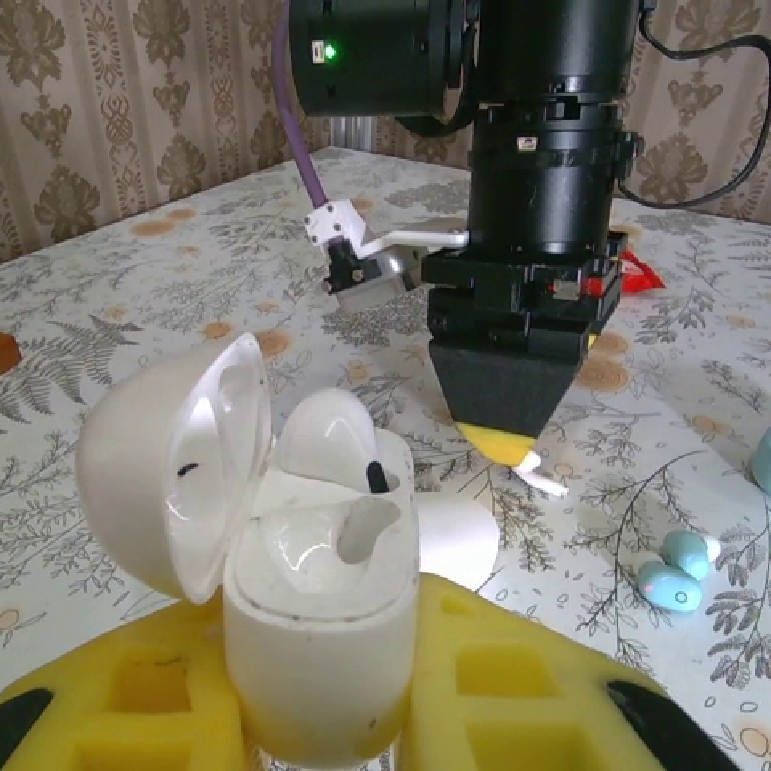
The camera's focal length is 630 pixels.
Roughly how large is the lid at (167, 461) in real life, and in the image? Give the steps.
Real size ≈ 2.9 cm
Edges: (127, 573), (210, 343)
Size in the image = √((210 - 127)² + (573 - 343)²) = 245 px
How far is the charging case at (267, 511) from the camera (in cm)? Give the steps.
Real size ≈ 4.4 cm
Edges: (153, 366), (407, 690)
Size in the image = √((407 - 153)² + (690 - 366)²) = 412 px
Distance from the camera = focal length · real size / size in the image = 630 · 4.4 / 412 = 6.7 cm
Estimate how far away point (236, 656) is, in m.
0.061
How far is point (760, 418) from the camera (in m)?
0.337
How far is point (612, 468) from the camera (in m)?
0.307
